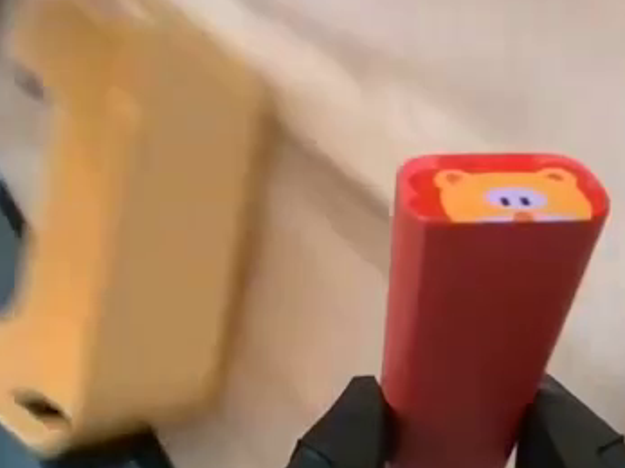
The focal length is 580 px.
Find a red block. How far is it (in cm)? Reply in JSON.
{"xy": [498, 222], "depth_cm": 6.6}
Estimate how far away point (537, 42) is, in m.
0.20
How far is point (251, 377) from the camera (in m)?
0.28
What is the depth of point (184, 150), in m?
0.24
